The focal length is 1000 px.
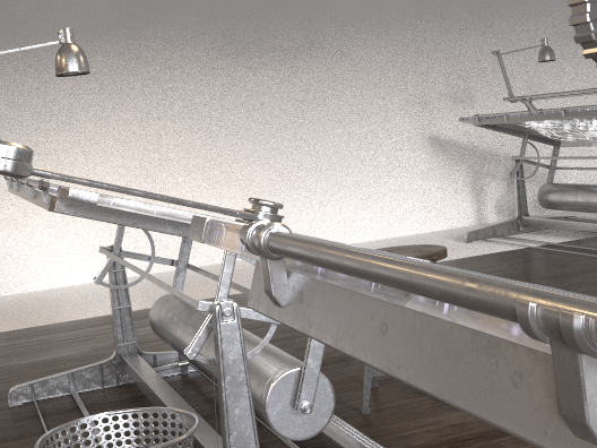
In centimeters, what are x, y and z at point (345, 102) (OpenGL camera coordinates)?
(37, 96, -794)

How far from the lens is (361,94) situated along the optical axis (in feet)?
26.2

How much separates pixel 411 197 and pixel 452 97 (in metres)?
0.90

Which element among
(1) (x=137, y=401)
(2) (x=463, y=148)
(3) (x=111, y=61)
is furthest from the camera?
(2) (x=463, y=148)

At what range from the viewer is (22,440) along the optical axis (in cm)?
349

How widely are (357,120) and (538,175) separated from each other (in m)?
1.74

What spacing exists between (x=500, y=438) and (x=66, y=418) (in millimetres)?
1641

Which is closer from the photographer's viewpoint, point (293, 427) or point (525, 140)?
point (293, 427)

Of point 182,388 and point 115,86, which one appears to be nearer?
point 182,388

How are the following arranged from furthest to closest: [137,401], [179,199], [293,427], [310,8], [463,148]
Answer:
1. [463,148]
2. [310,8]
3. [137,401]
4. [293,427]
5. [179,199]

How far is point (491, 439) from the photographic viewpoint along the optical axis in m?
2.99

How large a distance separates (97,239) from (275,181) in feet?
4.70

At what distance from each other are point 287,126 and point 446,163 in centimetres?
141

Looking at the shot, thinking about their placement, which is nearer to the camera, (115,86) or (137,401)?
(137,401)

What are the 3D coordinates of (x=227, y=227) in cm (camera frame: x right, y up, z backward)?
(-6, 0, -91)

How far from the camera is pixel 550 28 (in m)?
8.52

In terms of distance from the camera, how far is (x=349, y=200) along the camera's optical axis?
8.00 metres

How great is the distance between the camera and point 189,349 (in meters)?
2.49

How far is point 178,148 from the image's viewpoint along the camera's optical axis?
24.6 ft

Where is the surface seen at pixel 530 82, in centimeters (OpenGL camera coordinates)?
(197, 120, -849)

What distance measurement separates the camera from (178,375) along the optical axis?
13.8ft

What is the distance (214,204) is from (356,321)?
278 inches

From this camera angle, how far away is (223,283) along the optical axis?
2.51 metres
